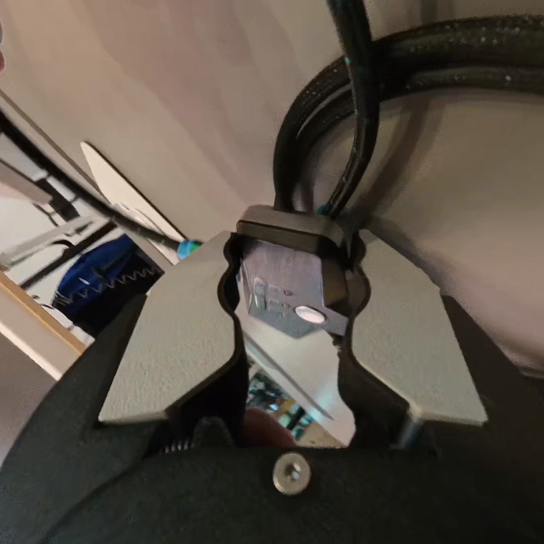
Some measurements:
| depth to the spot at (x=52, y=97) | 313 mm |
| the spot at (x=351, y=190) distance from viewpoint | 107 mm |
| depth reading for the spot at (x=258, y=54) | 106 mm |
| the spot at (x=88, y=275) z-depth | 1983 mm |
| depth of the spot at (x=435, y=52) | 66 mm |
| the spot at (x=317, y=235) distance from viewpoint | 105 mm |
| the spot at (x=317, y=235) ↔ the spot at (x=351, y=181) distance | 22 mm |
